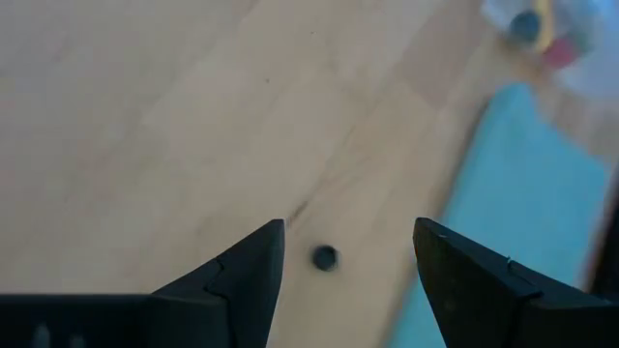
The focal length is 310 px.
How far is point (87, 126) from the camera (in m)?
0.169
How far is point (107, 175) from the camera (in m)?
0.169
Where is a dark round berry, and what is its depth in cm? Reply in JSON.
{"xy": [324, 256], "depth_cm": 19.9}
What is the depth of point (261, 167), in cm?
19.9
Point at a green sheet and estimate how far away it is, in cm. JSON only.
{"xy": [522, 193], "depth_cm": 25.5}
